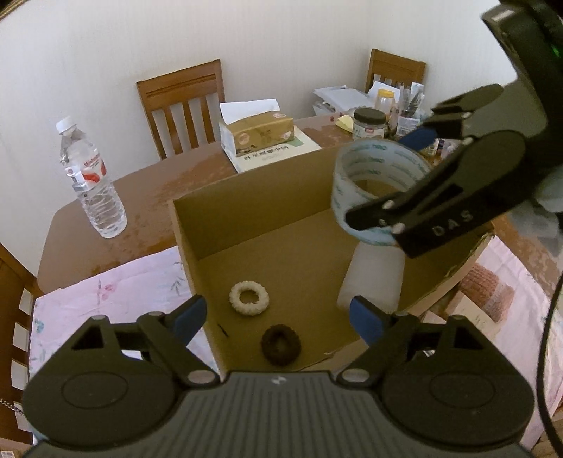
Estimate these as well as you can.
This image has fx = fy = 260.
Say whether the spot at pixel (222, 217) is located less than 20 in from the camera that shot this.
yes
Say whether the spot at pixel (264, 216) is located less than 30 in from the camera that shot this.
yes
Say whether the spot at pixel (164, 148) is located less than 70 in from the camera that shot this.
yes
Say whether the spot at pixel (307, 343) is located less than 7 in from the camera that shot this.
no
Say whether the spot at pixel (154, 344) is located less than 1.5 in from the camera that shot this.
no
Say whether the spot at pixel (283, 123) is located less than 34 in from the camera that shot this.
yes
